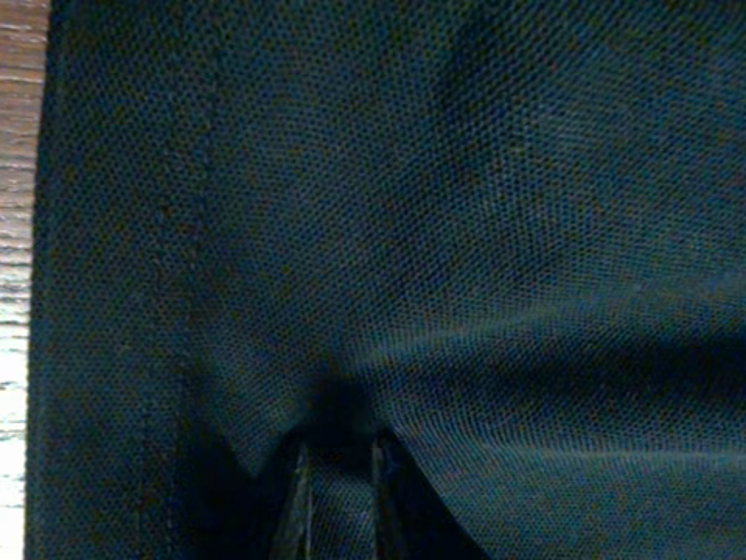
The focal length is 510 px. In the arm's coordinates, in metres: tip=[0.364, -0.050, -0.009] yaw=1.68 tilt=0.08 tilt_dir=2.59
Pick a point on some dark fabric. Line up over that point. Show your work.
Dark fabric: at (448, 223)
Spot straight below the gripper: (340, 454)
Error right in the picture ~ 0.016 m
Error up in the picture ~ 0.047 m
Picture right, in the arm's axes = (cos(yaw), sin(yaw)) = (cos(1.68), sin(1.68)) = (-0.109, 0.994)
Picture up, in the arm's axes = (-sin(yaw), cos(yaw)) = (-0.994, -0.109)
Move = error right * picture right + error up * picture up = 0.016 * (-0.109, 0.994) + 0.047 * (-0.994, -0.109) = (-0.048, 0.011) m
New position = tip + move = (0.364, -0.050) + (-0.048, 0.011) = (0.316, -0.039) m
Length of the move = sqrt((-0.048)**2 + 0.011**2) = 0.049 m
Already lined up (within 0.02 m)? 0.049 >= 0.02, so no
